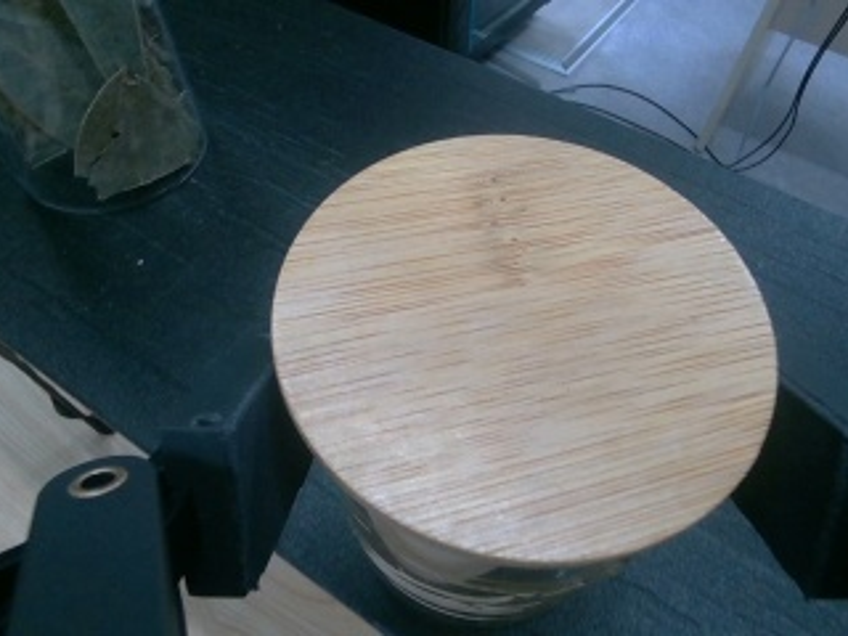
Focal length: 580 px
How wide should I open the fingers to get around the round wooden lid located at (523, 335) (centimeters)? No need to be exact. 7 centimeters.
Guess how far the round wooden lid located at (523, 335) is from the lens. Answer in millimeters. 75 millimeters.
